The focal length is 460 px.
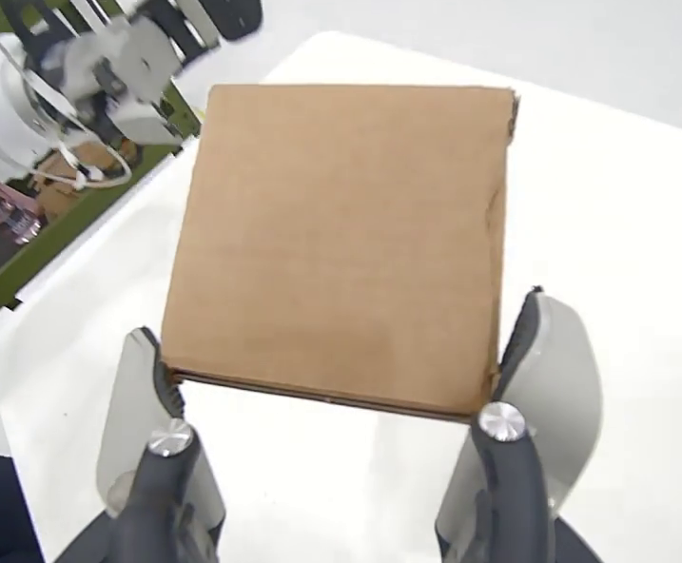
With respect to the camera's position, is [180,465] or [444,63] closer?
[180,465]

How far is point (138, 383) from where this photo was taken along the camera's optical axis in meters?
0.100

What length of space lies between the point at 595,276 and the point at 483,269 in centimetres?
25.5

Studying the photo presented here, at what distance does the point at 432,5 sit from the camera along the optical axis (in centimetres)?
161.8

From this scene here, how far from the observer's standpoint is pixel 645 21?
4.049 ft

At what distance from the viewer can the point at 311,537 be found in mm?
286

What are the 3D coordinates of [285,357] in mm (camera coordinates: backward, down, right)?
(-101, 17, -13)

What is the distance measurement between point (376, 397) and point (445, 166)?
0.056 metres

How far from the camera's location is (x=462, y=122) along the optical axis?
109mm

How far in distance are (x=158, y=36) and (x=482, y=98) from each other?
0.280 meters

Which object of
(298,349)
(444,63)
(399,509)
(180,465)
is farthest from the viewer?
(444,63)

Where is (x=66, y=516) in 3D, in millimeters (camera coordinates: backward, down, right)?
(-358, 194, -230)

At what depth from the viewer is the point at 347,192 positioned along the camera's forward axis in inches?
4.31

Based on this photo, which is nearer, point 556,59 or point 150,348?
point 150,348

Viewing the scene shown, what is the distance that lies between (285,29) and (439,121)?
6.723ft

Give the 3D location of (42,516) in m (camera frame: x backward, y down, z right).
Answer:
(-0.366, 0.199, -0.256)

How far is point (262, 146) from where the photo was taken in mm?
115

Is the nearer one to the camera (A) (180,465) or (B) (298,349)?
(A) (180,465)

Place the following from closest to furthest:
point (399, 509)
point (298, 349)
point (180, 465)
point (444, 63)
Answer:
point (180, 465) → point (298, 349) → point (399, 509) → point (444, 63)

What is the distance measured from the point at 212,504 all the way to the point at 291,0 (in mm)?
2315

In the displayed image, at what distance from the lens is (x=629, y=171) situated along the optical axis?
342 millimetres

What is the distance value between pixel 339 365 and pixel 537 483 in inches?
1.81

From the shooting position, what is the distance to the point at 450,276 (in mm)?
101
